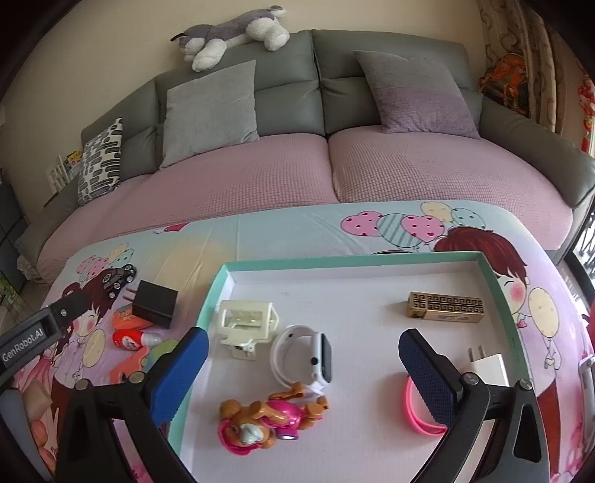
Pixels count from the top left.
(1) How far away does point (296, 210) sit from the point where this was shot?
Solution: 34.9 centimeters
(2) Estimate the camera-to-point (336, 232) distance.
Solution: 29.6 centimeters
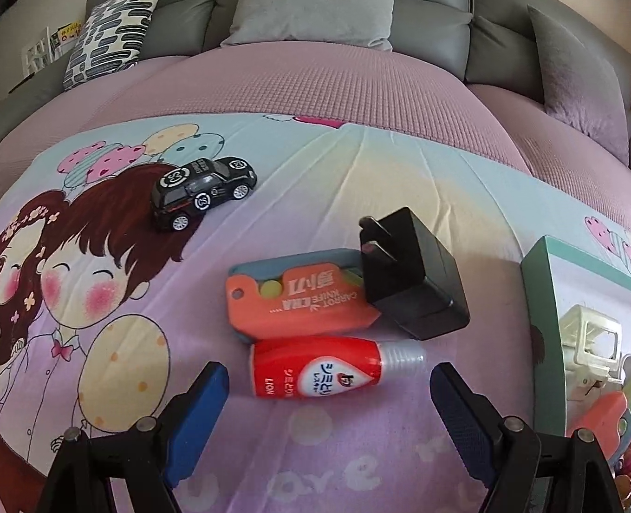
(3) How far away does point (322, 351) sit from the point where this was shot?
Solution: 10.5 centimeters
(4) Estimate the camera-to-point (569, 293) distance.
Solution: 14.4 centimeters
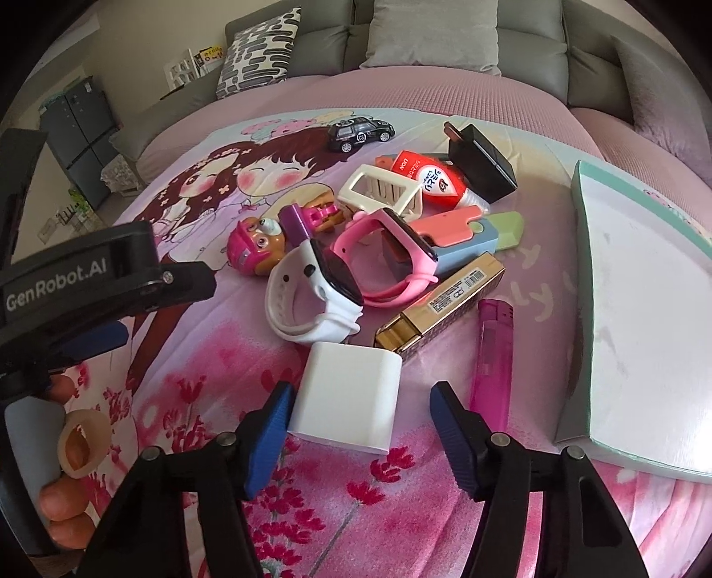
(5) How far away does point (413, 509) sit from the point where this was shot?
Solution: 9.3 centimeters
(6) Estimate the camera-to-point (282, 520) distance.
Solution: 9.6 centimeters
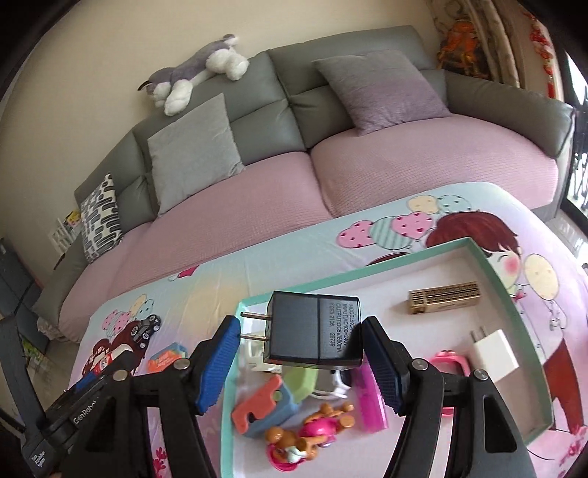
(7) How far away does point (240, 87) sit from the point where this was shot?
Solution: 73.6 centimeters
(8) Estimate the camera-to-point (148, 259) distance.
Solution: 55.9 centimeters
